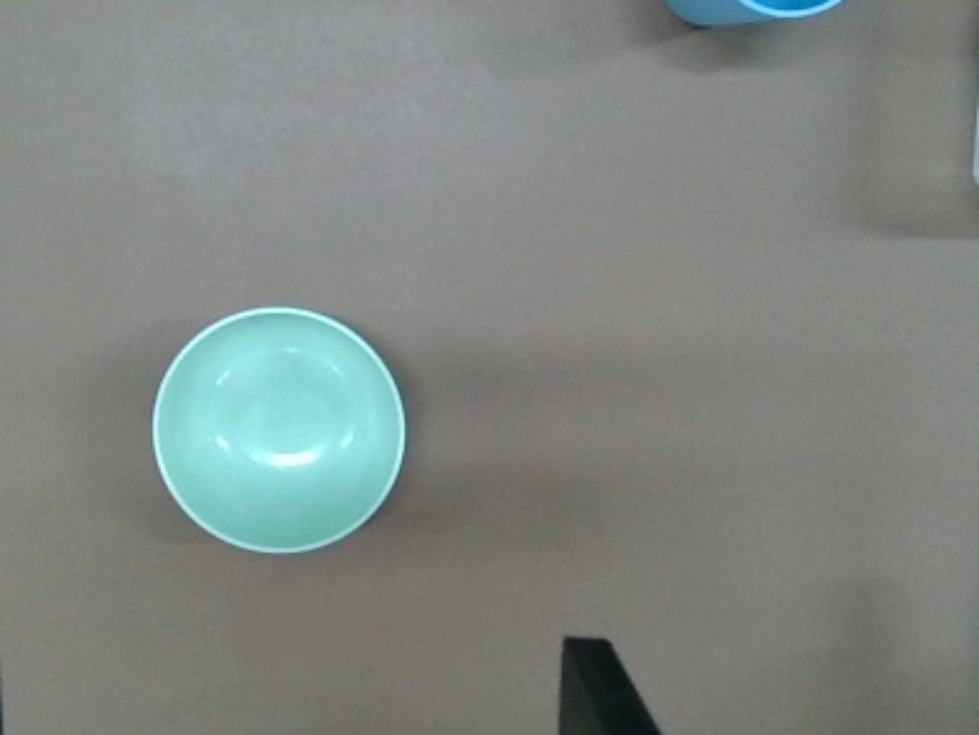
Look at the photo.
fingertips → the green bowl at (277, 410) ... 40 centimeters
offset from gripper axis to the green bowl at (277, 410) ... left 3 centimeters / down 5 centimeters
